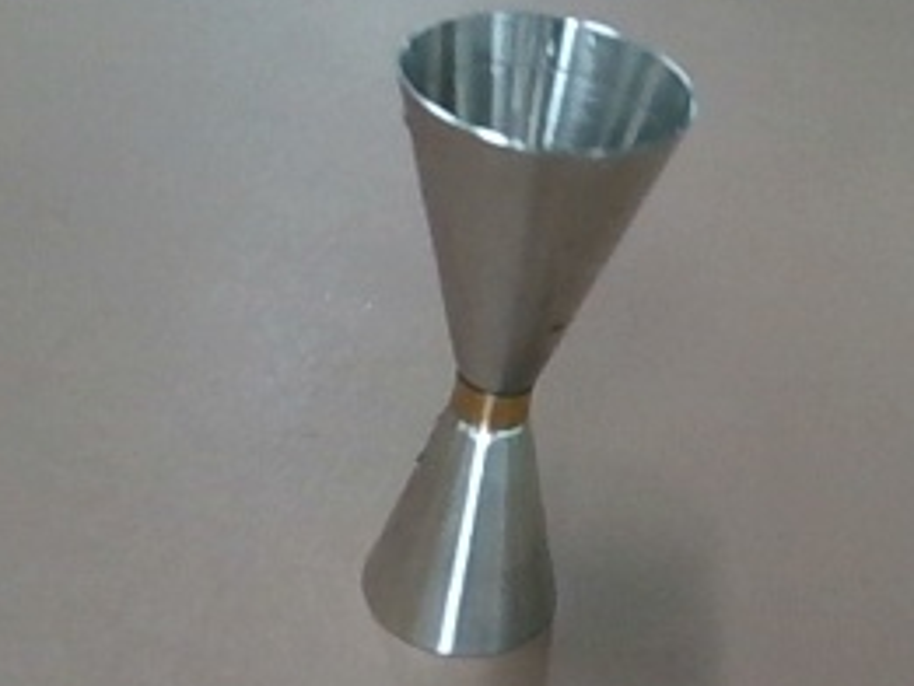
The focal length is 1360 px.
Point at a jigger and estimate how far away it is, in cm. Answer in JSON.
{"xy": [544, 208], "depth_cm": 20.5}
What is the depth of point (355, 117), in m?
0.44
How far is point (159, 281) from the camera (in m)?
0.36
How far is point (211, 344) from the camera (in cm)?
34.1
